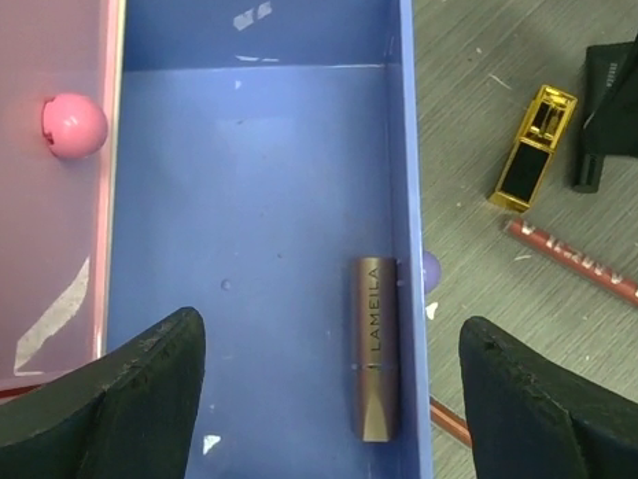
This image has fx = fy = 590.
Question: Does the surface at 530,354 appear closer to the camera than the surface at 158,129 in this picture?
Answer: yep

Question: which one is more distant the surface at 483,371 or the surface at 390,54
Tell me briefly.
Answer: the surface at 390,54

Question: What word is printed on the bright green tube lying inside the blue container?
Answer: The tube is bronze-brown, not green; it reads LAMEILA

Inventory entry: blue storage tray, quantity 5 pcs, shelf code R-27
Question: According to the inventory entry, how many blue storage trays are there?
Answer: 5 pcs

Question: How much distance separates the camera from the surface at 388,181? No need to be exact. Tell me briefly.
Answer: Somewhere near 284 mm.

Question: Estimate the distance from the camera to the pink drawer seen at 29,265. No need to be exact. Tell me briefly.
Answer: Maybe 160 mm.

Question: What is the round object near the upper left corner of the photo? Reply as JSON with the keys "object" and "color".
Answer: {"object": "ball", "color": "pink"}

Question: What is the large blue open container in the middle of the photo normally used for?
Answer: Holding or storing items

